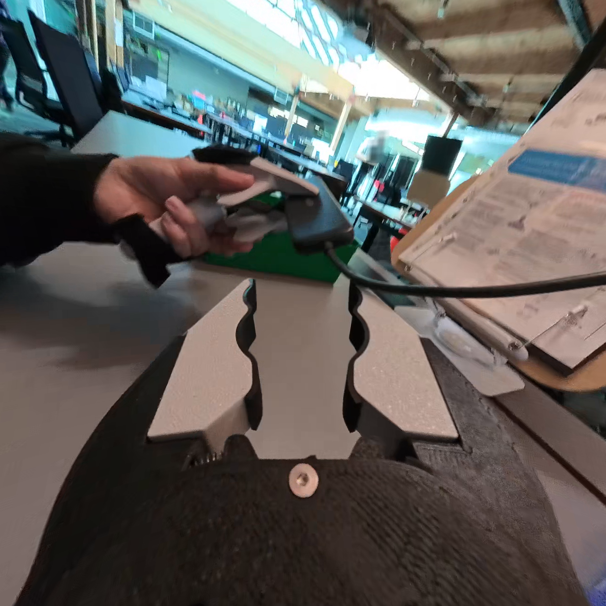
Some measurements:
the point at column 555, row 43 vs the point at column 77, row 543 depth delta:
148 inches
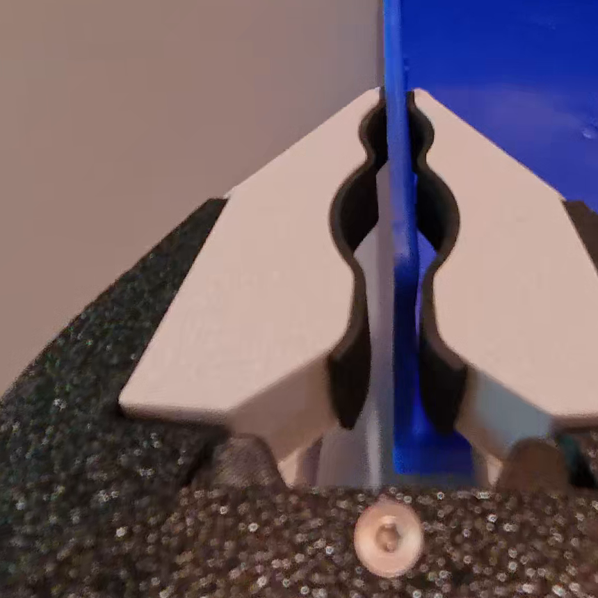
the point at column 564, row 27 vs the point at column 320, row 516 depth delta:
8 inches
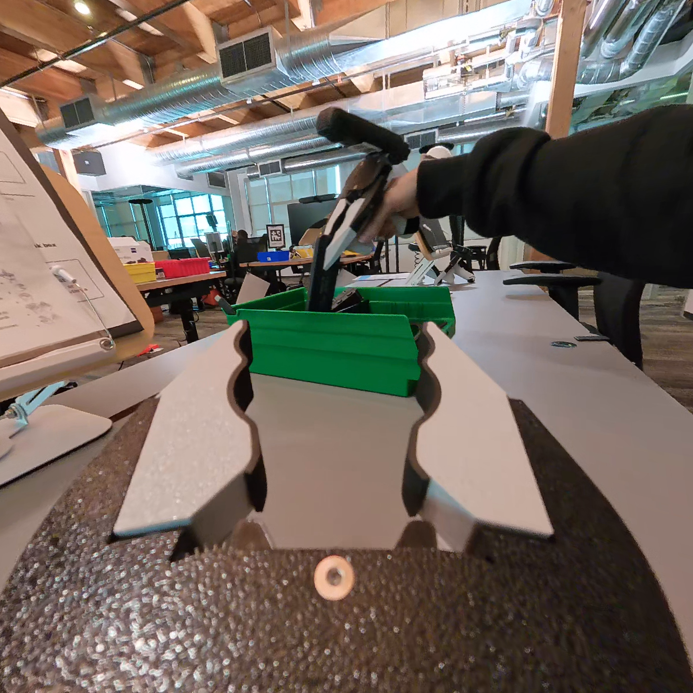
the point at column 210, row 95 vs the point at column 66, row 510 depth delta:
145 inches
